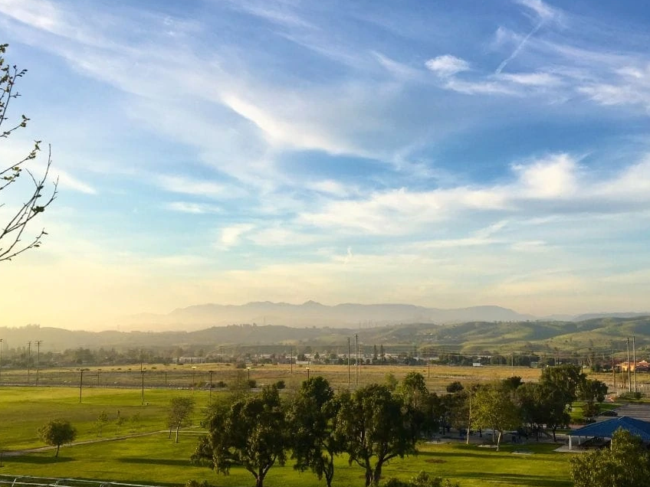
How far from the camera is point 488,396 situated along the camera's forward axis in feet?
154

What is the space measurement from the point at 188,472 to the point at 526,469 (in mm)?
20847

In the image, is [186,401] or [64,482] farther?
[186,401]

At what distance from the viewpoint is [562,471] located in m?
34.7

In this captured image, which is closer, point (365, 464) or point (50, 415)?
point (365, 464)

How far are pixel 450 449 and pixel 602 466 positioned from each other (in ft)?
112

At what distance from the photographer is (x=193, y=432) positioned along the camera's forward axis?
5457cm

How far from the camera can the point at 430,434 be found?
3988 centimetres

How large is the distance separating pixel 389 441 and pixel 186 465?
15.2m

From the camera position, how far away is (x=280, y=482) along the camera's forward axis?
34.4 m

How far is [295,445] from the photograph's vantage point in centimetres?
3114

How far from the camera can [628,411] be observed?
64.6 meters

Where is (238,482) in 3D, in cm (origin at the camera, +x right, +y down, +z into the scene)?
(-488, 1367, 3349)

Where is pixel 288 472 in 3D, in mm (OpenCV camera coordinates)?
(-2327, 14846, 37916)

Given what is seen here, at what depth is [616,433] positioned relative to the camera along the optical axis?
49.4ft

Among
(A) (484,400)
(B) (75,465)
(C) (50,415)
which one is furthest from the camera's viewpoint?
(C) (50,415)

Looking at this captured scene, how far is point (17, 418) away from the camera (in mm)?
61432

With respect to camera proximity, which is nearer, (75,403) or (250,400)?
(250,400)

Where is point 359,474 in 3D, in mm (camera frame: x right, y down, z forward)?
(2170, 14560, 36520)

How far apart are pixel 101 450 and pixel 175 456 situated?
692cm

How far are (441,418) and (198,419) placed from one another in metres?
26.5

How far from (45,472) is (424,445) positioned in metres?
27.2

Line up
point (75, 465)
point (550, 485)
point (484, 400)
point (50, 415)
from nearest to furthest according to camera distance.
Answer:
point (550, 485) < point (75, 465) < point (484, 400) < point (50, 415)
